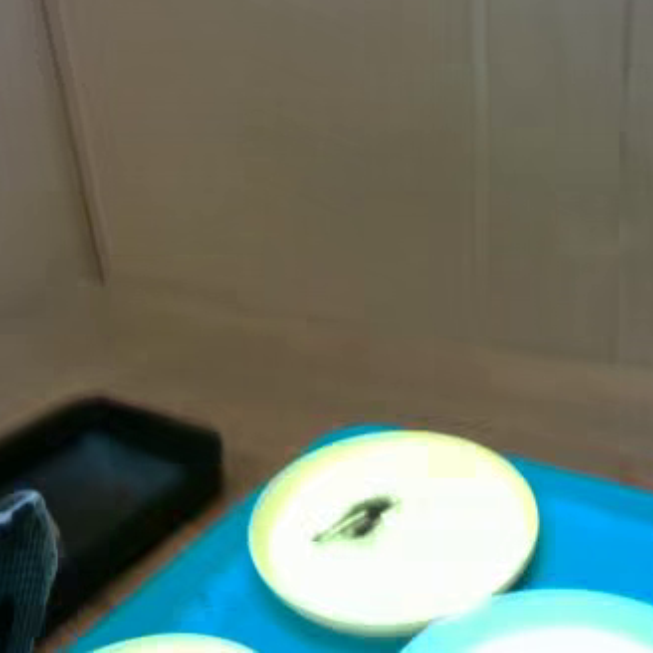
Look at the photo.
Only counting the approach direction, the blue plate located at column 530, row 612 is forward of the fingertip plane by 16.0 centimetres.
To point right at the blue plate located at column 530, row 612, the image-frame shift for the gripper is down.
The TCP must translate sideways to align with the blue plate located at column 530, row 612, by 8.7 centimetres right.
